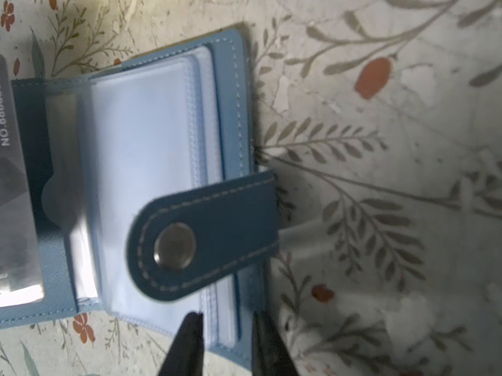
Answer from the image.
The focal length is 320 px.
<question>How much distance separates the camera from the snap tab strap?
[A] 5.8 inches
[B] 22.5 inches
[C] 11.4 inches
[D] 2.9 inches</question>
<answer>D</answer>
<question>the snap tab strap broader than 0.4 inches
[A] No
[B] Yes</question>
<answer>B</answer>
